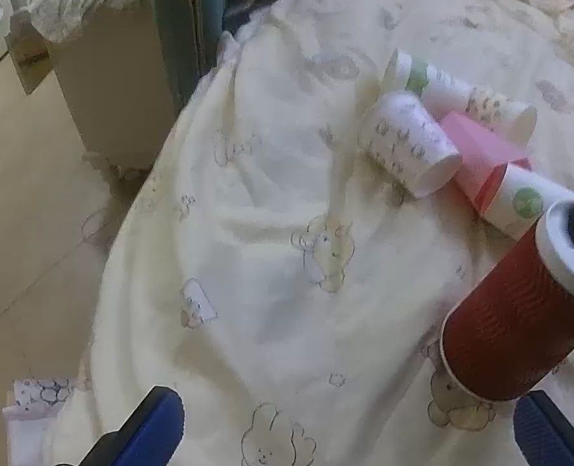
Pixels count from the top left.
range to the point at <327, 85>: 365 mm
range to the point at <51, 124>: 1267 mm
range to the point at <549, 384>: 217 mm
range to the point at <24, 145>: 1214 mm
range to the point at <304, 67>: 380 mm
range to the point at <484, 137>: 303 mm
